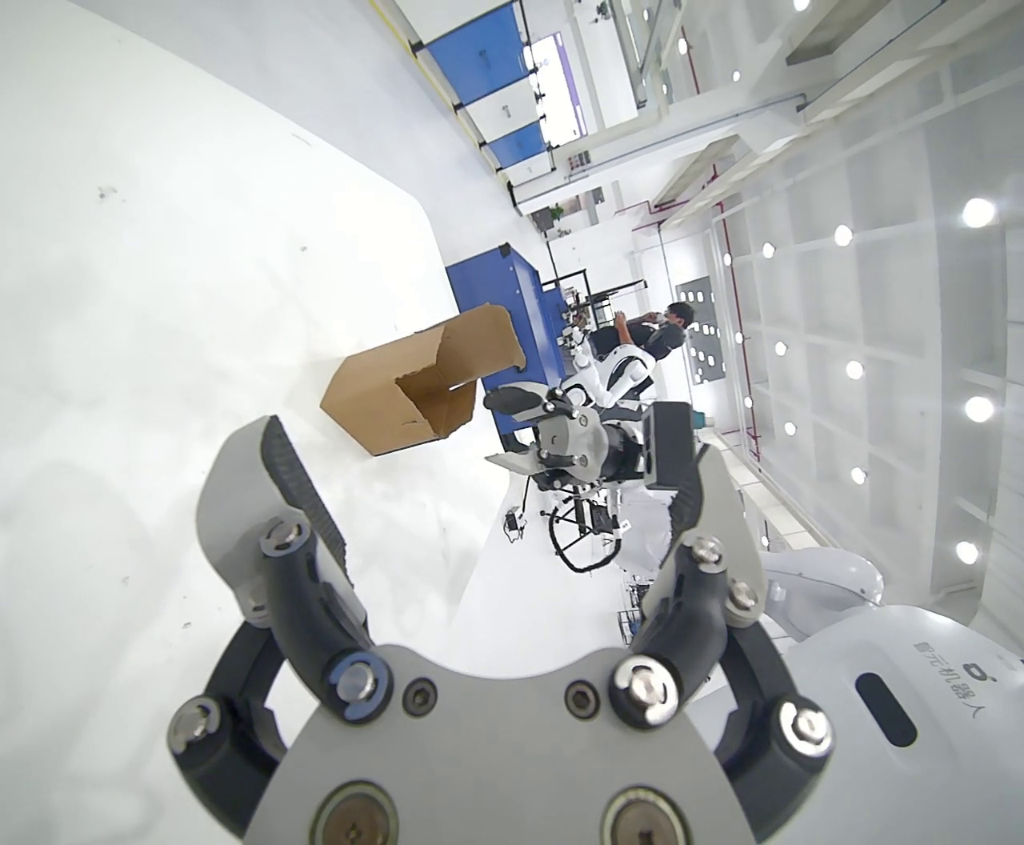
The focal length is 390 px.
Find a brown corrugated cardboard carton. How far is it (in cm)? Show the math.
Position in the image: (389, 403)
Edge pixels: (335, 420), (521, 349)
Size in the image = √((521 - 335)² + (420 - 349)²) = 199 px
Actual size ≈ 18.9 cm
Distance from the camera = focal length · actual size / size in the image = 390 · 18.9 / 199 = 37.0 cm
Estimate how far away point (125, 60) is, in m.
0.220
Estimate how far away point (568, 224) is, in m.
6.938
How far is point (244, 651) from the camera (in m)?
0.079
